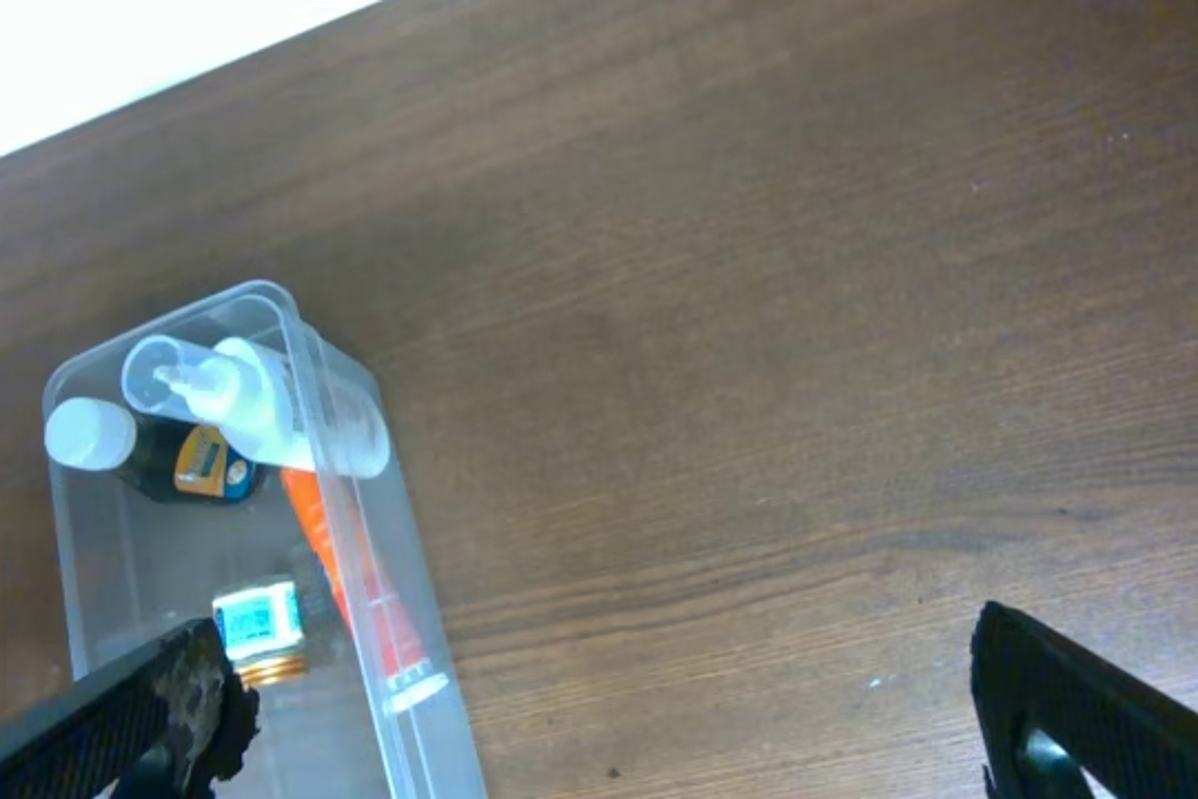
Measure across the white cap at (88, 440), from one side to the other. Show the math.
True span ≈ 3.1 cm
Edge pixels: (83, 469), (97, 399)
Apparent span = sqrt((97 - 83)^2 + (469 - 399)^2) = 71 px
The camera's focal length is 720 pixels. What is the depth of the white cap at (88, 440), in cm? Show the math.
Distance from the camera = focal length * true span / apparent span = 720 * 3.1 / 71 = 31.4 cm
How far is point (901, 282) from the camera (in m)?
0.360
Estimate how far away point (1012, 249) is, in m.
0.352
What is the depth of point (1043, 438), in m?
0.330
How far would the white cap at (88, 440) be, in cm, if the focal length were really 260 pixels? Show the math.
Distance from the camera = focal length * true span / apparent span = 260 * 3.1 / 71 = 11.4 cm
